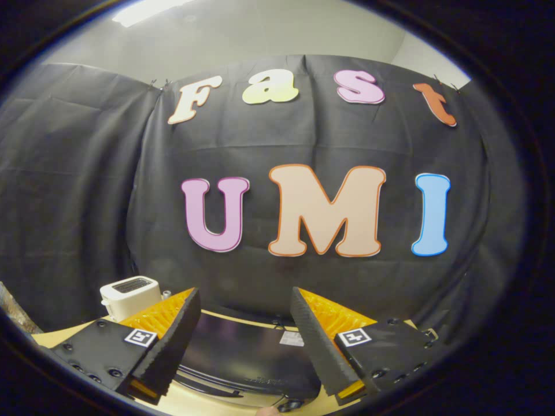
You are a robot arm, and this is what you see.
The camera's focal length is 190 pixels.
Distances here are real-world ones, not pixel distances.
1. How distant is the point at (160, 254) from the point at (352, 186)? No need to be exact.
0.80 m.
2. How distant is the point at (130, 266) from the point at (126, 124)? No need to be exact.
0.84 m.
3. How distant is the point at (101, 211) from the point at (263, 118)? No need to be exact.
0.79 m.
